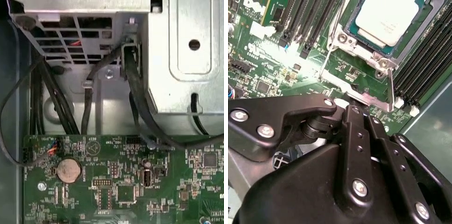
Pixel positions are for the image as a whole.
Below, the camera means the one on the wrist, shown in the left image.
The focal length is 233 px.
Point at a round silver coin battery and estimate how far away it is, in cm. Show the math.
Pixel: (68, 170)
Opposite edges: (60, 179), (78, 161)
Apparent size = √((78 - 60)² + (179 - 161)²) = 25 px
Real size ≈ 2.2 cm
Distance from the camera = focal length × real size / apparent size = 233 × 2.2 / 25 = 20.5 cm
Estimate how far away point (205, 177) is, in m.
0.203
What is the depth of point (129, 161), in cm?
20.1
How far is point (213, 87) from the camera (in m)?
0.120
